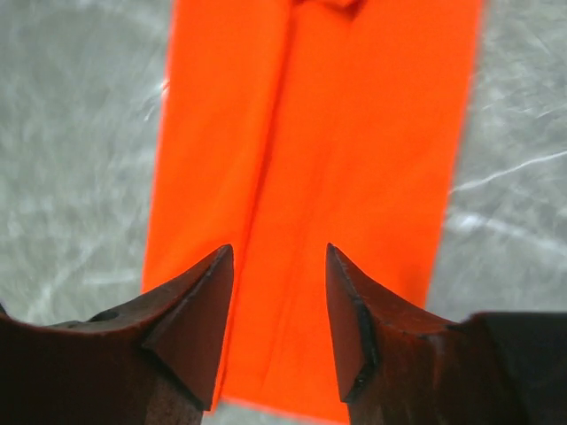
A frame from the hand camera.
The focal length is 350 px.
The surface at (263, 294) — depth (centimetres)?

30

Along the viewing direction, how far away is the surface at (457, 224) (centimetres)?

27

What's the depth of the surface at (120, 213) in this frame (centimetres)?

33

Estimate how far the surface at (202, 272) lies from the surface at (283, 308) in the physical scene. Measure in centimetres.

20

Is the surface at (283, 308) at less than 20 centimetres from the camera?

No.

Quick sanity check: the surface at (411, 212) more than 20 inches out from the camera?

No.

